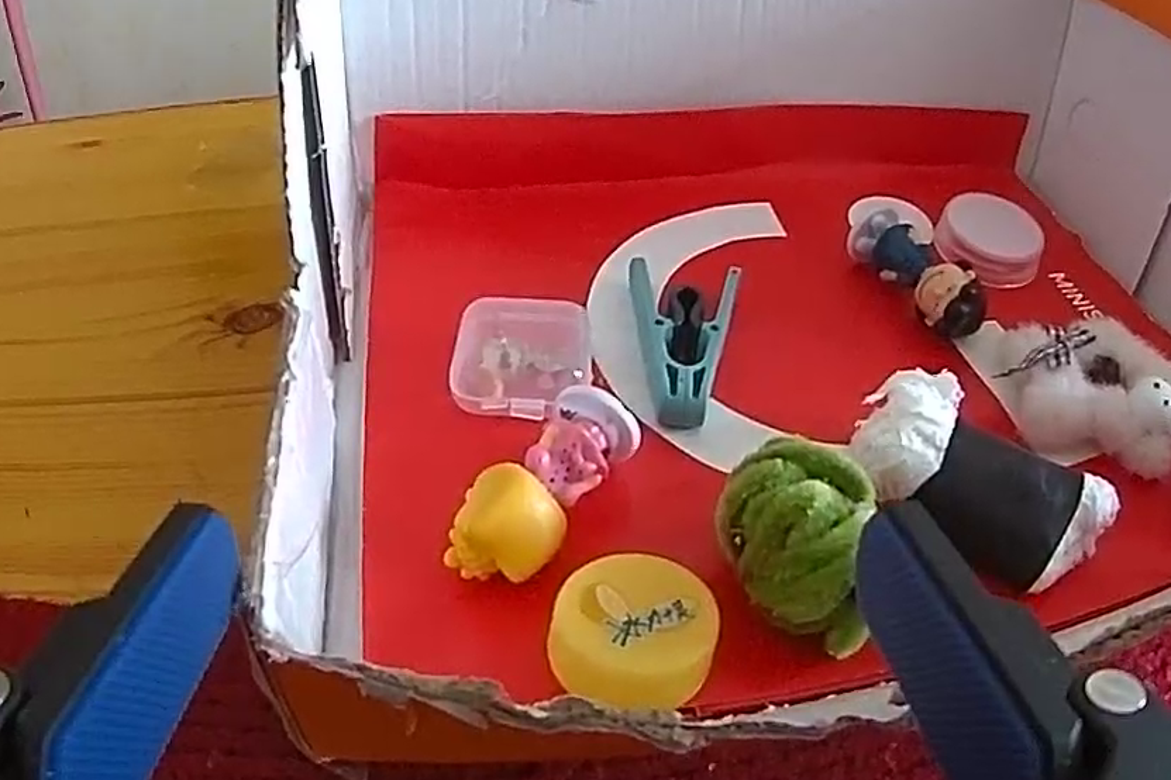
Q: Taking the teal clip as the fixed target, in which direction, right or left, must the cardboard box at (1166,106) travel within the frame?
A: left
Q: The cardboard box at (1166,106) is the goal: which vertical direction on screen gets the yellow toy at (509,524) there?
A: up
Q: is the yellow toy down or up from the teal clip in the frame
A: down
